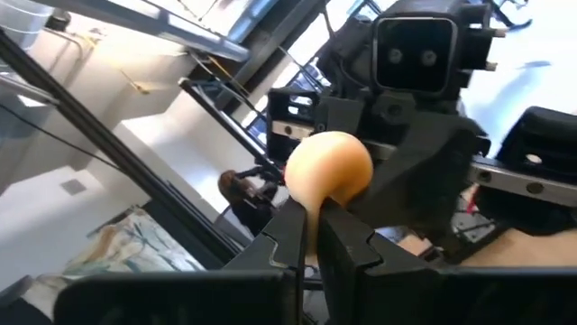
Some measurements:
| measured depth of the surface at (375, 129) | 17.7 cm |
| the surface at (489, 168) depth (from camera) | 14.9 cm |
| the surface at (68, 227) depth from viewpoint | 336.9 cm |
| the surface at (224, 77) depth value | 454.1 cm |
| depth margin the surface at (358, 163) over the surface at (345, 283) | 3.7 cm |
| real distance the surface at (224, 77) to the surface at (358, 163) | 473.5 cm |
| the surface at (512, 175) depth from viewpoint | 14.2 cm |
